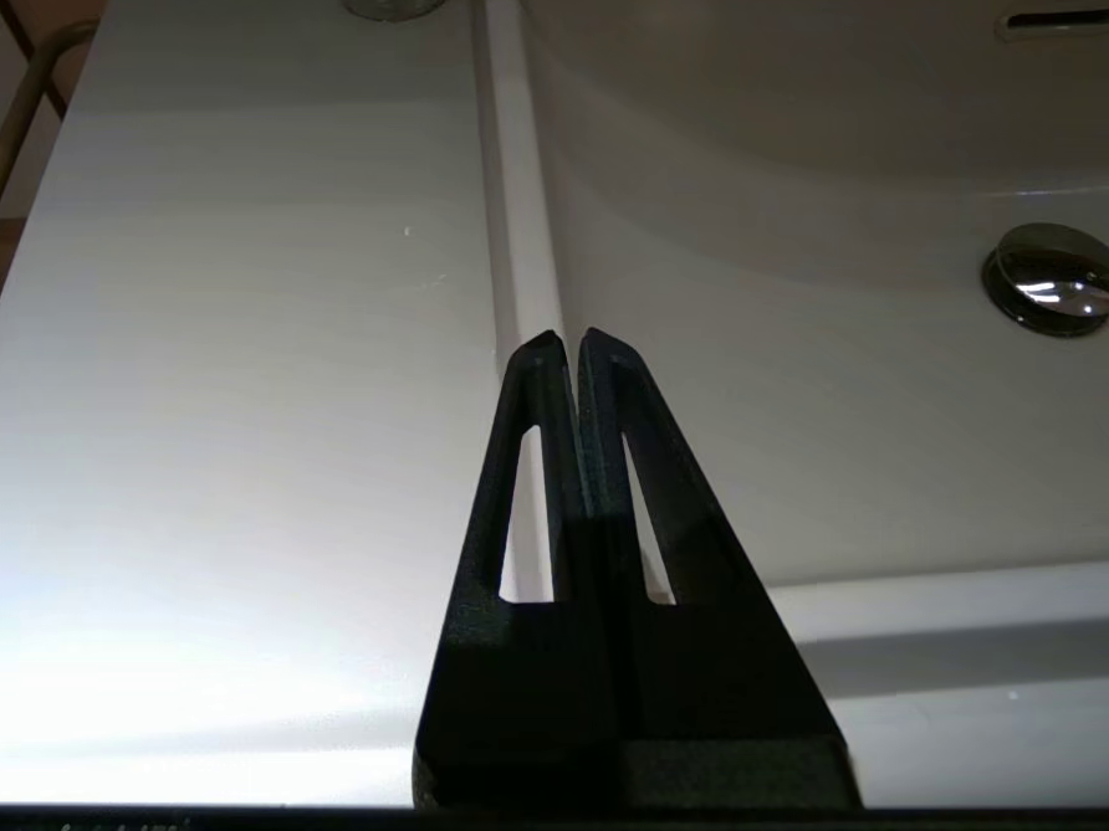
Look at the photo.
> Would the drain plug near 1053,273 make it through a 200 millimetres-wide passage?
Yes
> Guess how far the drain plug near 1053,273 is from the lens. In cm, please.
Roughly 45 centimetres from the viewpoint.
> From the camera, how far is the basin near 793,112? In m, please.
I'd say 0.48 metres.
